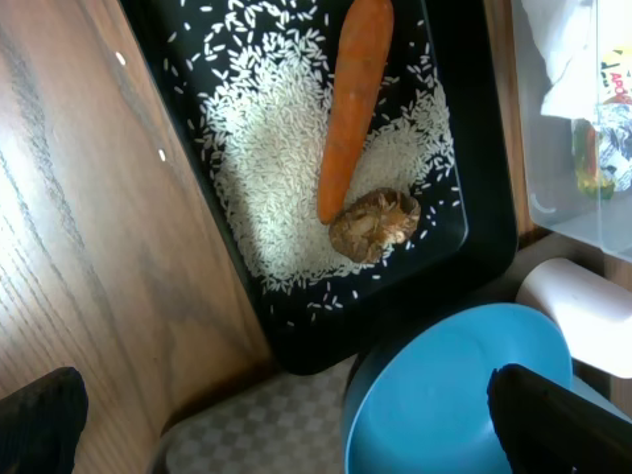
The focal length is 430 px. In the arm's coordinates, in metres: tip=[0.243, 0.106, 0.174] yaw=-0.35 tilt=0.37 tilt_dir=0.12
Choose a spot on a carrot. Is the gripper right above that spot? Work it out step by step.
Carrot: at (370, 20)
Spot straight below the gripper: (189, 209)
Gap right in the picture ≈ 0.100 m
Gap up in the picture ≈ 0.108 m
Picture right, in the arm's axes = (cos(yaw), sin(yaw)) = (cos(-0.35), sin(-0.35)) = (0.939, -0.343)
Picture up, in the arm's axes = (-sin(yaw), cos(yaw)) = (0.343, 0.939)
Move = gap right * picture right + gap up * picture up = 0.100 * (0.939, -0.343) + 0.108 * (0.343, 0.939) = (0.131, 0.067) m
New position = tip + move = (0.243, 0.106) + (0.131, 0.067) = (0.374, 0.173) m
Distance to move = sqrt(0.131^2 + 0.067^2) = 0.147 m
Lined up (within 0.02 m)? 0.147 >= 0.02, so no
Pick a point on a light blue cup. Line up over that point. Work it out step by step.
Light blue cup: at (416, 420)
Spot straight below the gripper: (189, 209)
Gap right in the picture ≈ 0.182 m
Gap up in the picture ≈ -0.199 m
Picture right, in the arm's axes = (cos(yaw), sin(yaw)) = (cos(-0.35), sin(-0.35)) = (0.939, -0.343)
Picture up, in the arm's axes = (-sin(yaw), cos(yaw)) = (0.343, 0.939)
Move = gap right * picture right + gap up * picture up = 0.182 * (0.939, -0.343) + (-0.199) * (0.343, 0.939) = (0.103, -0.249) m
New position = tip + move = (0.243, 0.106) + (0.103, -0.249) = (0.346, -0.143) m
Distance to move = sqrt(0.103^2 + (-0.249)^2) = 0.269 m
Lined up before moving (within 0.02 m)? 0.269 >= 0.02, so no
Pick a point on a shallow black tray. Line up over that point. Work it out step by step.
Shallow black tray: at (466, 251)
Spot straight below the gripper: (189, 209)
Gap right in the picture ≈ 0.206 m
Gap up in the picture ≈ -0.044 m
Picture right, in the arm's axes = (cos(yaw), sin(yaw)) = (cos(-0.35), sin(-0.35)) = (0.939, -0.343)
Picture up, in the arm's axes = (-sin(yaw), cos(yaw)) = (0.343, 0.939)
Move = gap right * picture right + gap up * picture up = 0.206 * (0.939, -0.343) + (-0.044) * (0.343, 0.939) = (0.178, -0.112) m
New position = tip + move = (0.243, 0.106) + (0.178, -0.112) = (0.421, -0.006) m
Distance to move = sqrt(0.178^2 + (-0.112)^2) = 0.210 m
Lined up before moving (within 0.02 m)? 0.210 >= 0.02, so no
